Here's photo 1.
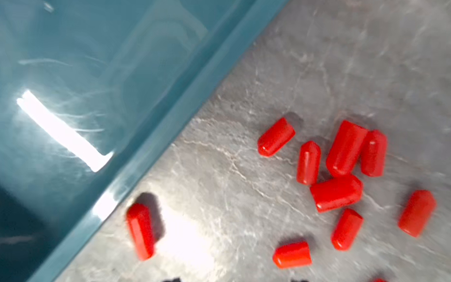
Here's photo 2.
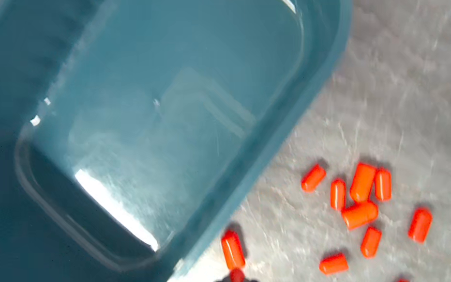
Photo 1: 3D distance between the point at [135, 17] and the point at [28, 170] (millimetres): 89
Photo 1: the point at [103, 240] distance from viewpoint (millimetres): 171
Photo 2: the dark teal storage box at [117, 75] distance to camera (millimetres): 234
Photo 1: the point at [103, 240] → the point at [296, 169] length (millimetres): 103
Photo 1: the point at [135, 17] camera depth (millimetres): 144
